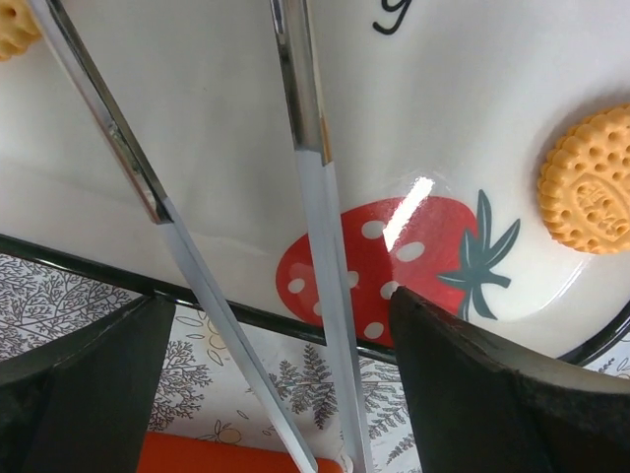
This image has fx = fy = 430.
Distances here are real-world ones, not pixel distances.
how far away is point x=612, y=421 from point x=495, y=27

10.9 cm

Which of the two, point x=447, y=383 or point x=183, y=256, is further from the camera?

point x=183, y=256

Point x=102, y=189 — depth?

12.5 cm

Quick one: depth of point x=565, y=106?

13.6 cm

